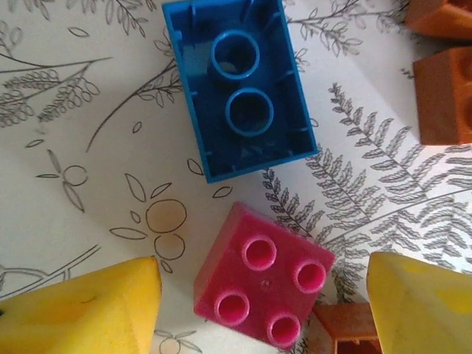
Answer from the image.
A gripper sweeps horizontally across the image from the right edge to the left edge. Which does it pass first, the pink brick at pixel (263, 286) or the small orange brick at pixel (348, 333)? the small orange brick
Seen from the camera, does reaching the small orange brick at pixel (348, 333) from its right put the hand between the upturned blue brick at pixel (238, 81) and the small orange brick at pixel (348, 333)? no
